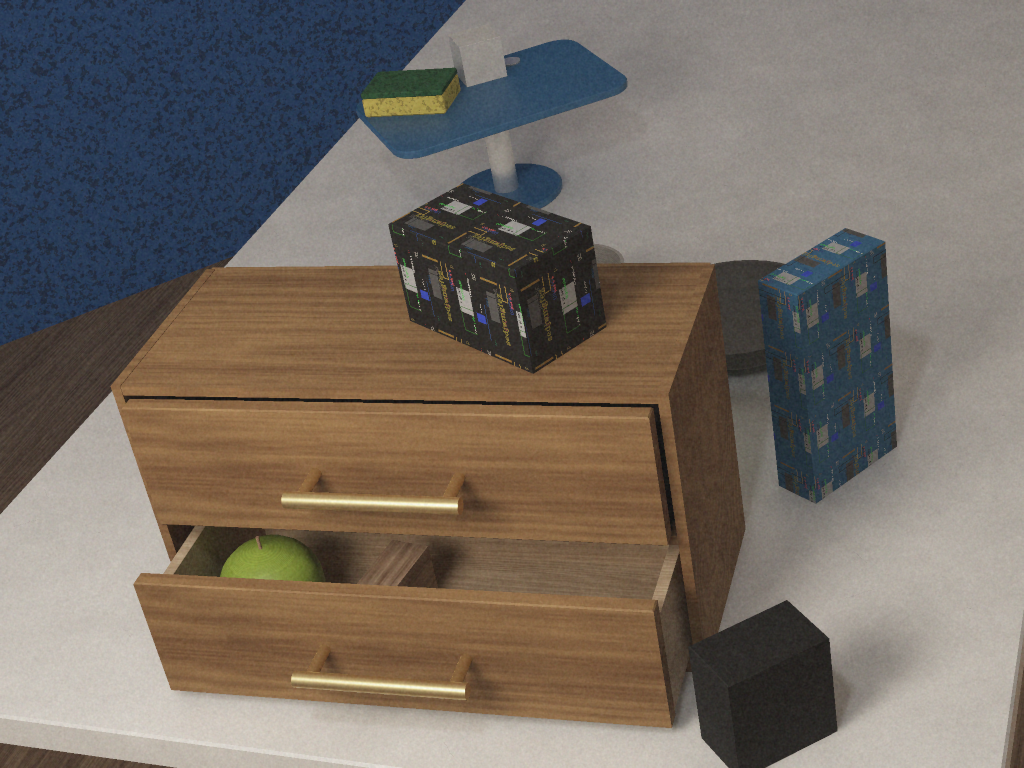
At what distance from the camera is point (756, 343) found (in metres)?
1.482

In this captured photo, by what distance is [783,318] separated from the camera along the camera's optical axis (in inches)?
47.87

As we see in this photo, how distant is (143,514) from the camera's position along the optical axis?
1424 mm

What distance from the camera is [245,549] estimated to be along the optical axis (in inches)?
48.16

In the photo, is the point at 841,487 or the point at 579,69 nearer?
the point at 841,487

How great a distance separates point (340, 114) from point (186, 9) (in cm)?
43.9

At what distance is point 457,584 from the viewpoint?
4.138 feet

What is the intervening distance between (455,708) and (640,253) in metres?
0.636

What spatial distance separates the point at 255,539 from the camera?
123.3 cm

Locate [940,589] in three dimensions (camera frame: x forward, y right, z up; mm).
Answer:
(1186, 293, -140)

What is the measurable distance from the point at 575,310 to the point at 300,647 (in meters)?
0.294

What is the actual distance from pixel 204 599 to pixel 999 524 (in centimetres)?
55.9

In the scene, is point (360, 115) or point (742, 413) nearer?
point (742, 413)

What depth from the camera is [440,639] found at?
3.659 feet

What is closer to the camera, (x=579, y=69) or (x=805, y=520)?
(x=805, y=520)

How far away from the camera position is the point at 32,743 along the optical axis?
124.3 cm

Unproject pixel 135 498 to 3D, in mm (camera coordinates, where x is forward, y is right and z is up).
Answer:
(1446, -314, -95)

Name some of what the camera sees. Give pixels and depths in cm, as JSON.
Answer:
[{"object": "sponge", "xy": [411, 92], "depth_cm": 172.3}]
